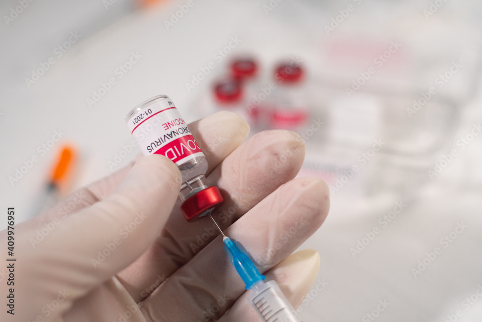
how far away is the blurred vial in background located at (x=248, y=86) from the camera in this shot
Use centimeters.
~20.9 centimeters
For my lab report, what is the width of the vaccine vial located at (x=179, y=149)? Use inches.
~0.6 inches
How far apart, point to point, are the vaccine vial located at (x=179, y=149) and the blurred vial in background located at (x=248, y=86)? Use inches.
~3.8 inches
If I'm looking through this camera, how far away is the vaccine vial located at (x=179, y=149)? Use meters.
~0.120 meters
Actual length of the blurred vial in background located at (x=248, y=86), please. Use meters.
~0.035 meters
